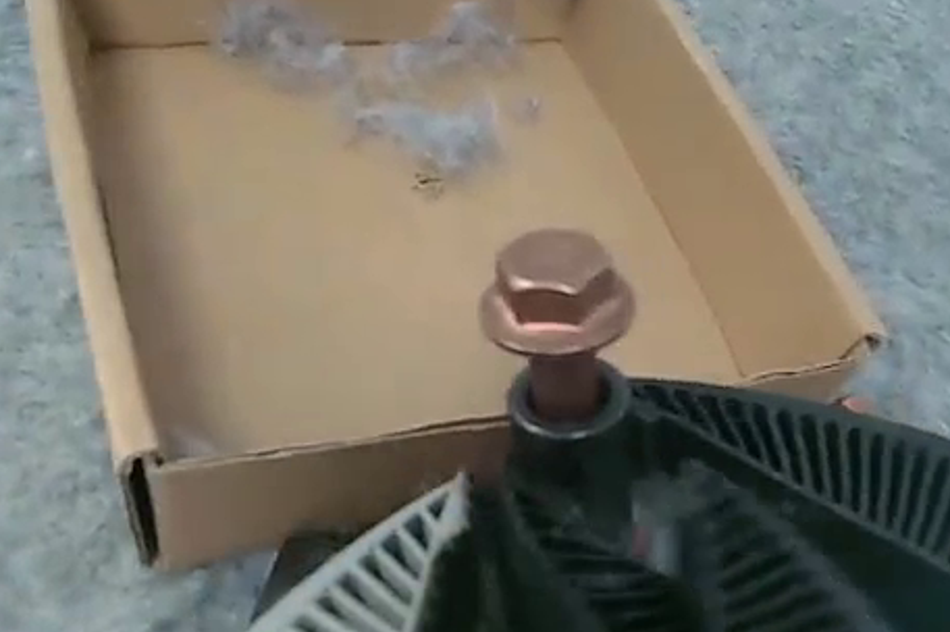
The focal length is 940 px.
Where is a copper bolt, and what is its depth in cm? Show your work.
Pixel: (560, 304)
Endpoints: (515, 352), (625, 281)
Span in pixels = sqrt((625 - 515)**2 + (352 - 281)**2) = 131 px
Physical span ~ 1.6 cm
Distance from the camera = focal length * physical span / span in pixels = 940 * 1.6 / 131 = 11.5 cm
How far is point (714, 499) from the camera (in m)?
0.117
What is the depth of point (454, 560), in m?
0.114
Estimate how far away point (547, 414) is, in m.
0.121
